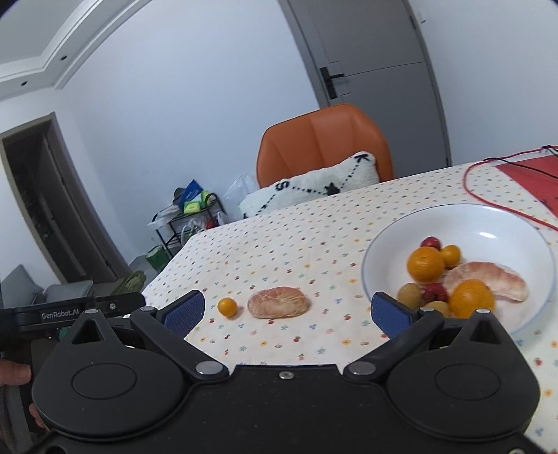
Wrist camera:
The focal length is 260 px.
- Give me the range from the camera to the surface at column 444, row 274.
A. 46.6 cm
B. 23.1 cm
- B
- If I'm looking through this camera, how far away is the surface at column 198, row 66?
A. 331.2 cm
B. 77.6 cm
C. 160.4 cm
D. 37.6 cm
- C
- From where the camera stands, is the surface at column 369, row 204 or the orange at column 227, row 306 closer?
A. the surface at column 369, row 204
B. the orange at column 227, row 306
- B
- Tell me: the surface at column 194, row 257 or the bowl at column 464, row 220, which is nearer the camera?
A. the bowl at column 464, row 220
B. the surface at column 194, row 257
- A
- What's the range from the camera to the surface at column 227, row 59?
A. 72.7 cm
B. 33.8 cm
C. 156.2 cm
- C
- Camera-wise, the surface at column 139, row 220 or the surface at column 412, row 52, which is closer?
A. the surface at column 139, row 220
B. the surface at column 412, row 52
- B
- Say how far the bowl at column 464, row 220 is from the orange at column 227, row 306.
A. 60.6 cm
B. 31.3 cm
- B
